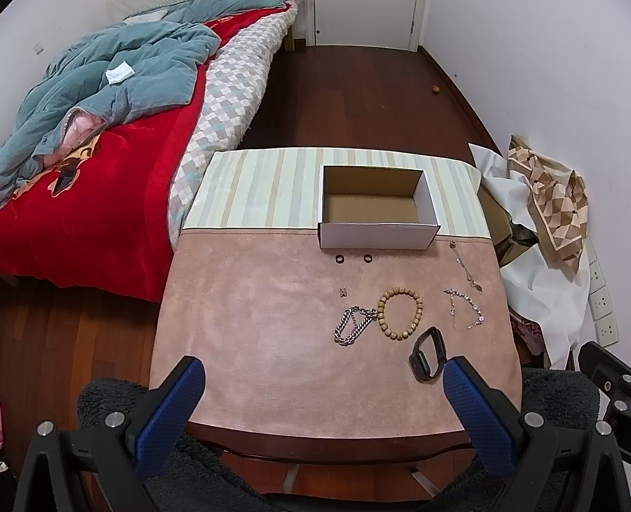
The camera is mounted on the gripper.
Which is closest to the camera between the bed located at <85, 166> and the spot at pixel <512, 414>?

the spot at pixel <512, 414>

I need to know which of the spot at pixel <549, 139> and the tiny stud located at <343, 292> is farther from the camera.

the spot at pixel <549, 139>

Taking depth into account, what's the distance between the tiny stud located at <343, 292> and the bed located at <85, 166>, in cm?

71.5 centimeters

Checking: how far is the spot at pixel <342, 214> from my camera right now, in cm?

49.9 centimeters

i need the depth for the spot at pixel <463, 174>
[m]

0.554 meters

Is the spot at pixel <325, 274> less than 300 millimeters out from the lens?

no

